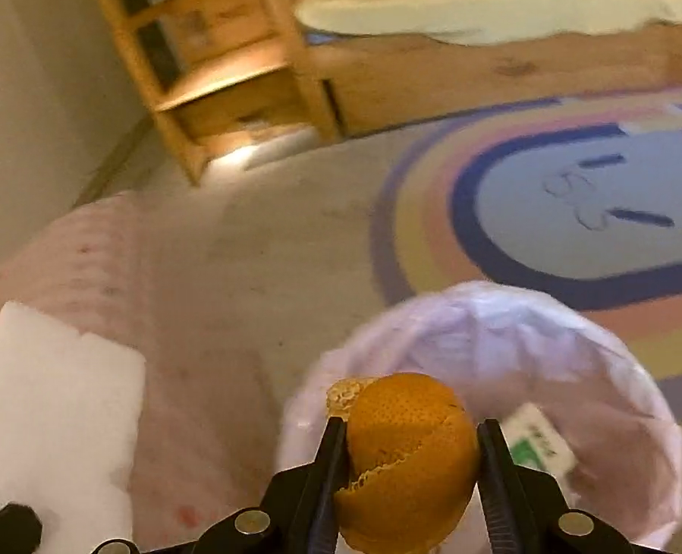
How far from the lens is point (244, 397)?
1.615 ft

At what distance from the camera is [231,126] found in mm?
1393

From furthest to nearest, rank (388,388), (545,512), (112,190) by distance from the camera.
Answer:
1. (112,190)
2. (388,388)
3. (545,512)

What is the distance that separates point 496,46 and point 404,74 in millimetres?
242

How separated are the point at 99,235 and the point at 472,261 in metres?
0.589

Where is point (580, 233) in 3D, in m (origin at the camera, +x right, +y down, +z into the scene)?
(0.414, -0.083, 0.740)

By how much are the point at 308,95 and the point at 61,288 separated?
3.262 feet

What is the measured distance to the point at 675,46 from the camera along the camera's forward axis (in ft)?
3.005

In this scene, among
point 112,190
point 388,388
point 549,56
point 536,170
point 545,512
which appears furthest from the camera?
point 112,190

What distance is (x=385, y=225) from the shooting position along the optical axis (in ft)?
3.047

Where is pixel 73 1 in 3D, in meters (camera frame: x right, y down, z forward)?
(-1.249, -1.245, 1.583)

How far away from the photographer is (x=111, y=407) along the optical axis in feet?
0.826

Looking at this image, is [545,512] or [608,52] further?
[608,52]

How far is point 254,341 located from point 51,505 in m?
0.640

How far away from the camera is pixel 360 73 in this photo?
43.92 inches

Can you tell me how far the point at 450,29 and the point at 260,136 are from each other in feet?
2.205

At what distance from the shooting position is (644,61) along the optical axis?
0.972 m

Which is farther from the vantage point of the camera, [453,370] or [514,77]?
[514,77]

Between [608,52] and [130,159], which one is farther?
[130,159]

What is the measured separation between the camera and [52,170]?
4.957 ft

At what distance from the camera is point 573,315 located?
1.033 ft

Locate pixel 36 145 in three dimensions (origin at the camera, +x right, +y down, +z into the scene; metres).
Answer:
(-1.147, -0.506, 1.429)

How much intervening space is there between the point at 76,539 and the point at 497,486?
197 millimetres
